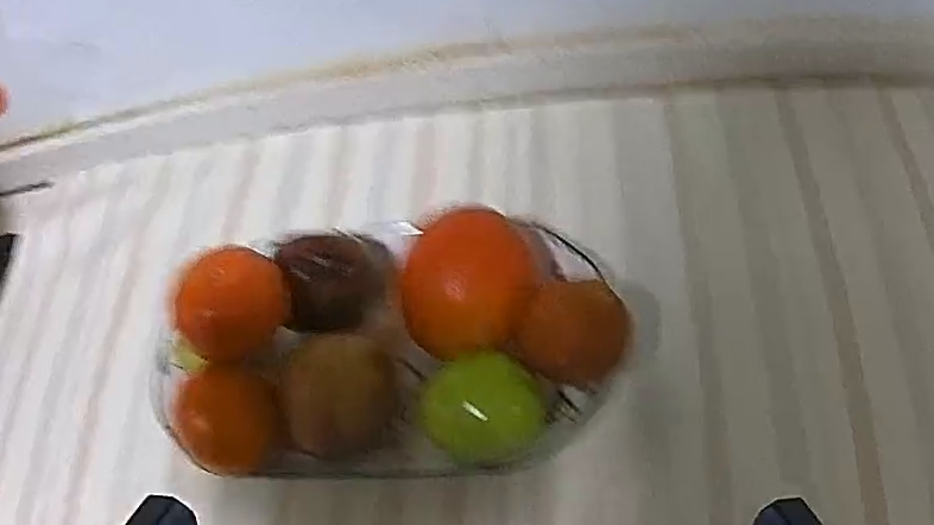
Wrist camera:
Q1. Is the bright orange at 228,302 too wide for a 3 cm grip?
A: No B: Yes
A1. B: Yes

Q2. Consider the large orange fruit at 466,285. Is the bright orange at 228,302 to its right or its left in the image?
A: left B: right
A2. A: left

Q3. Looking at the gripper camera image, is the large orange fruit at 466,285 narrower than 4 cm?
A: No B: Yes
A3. A: No

